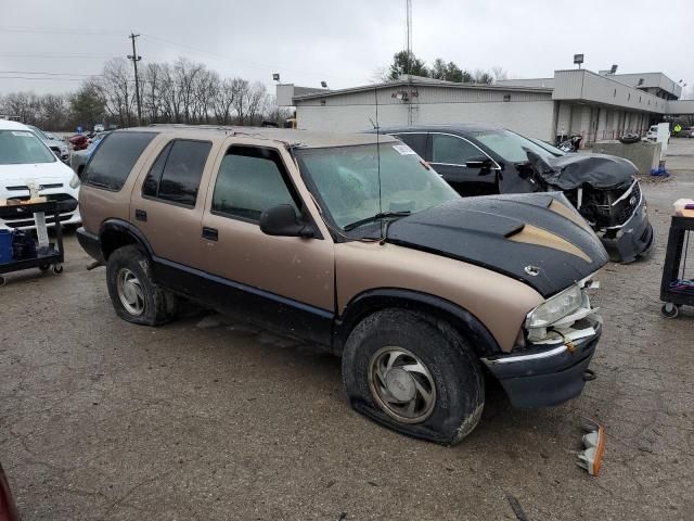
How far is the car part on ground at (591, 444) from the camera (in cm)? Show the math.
Endpoints: (595, 421), (587, 474)
Actual span ≈ 29.7 cm
Apparent span = √((595 - 587)² + (474 - 421)²) = 54 px
Focal length ≈ 540 px
Depth = focal length · actual span / apparent span = 540 · 29.7 / 54 = 297.0 cm
